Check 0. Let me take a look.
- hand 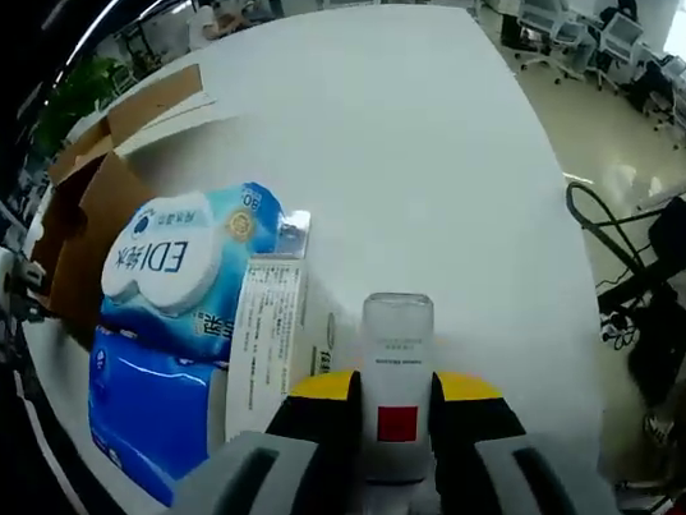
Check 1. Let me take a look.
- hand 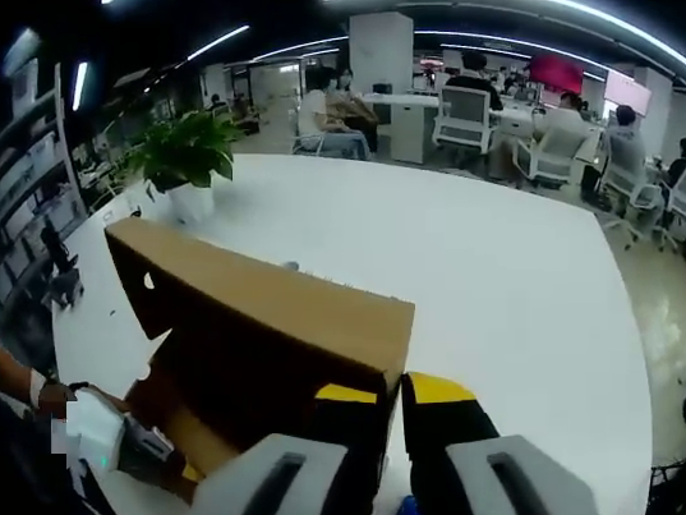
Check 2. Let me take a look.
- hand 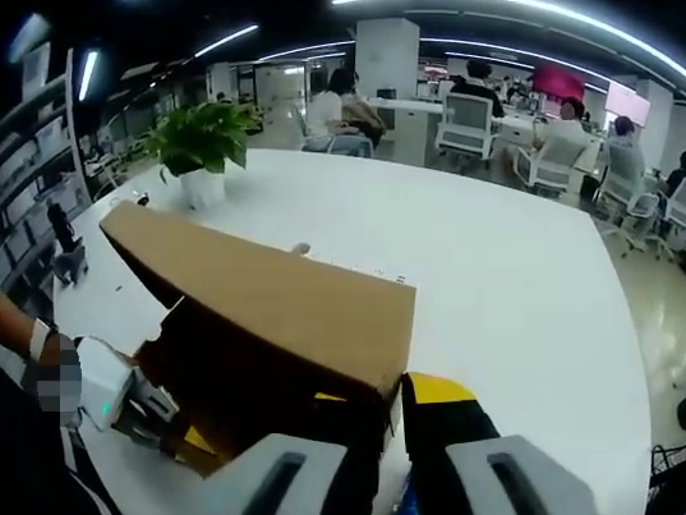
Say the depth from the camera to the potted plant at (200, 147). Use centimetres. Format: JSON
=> {"value_cm": 60.4}
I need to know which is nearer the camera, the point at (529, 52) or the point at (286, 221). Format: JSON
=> {"value": "point at (286, 221)"}
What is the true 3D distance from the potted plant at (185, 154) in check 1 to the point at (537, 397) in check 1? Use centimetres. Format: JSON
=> {"value_cm": 86.5}
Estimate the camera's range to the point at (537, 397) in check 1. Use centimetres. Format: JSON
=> {"value_cm": 25.3}
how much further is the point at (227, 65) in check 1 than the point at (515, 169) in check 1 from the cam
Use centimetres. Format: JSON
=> {"value_cm": 199.2}
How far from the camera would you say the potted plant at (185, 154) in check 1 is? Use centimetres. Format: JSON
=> {"value_cm": 57.2}
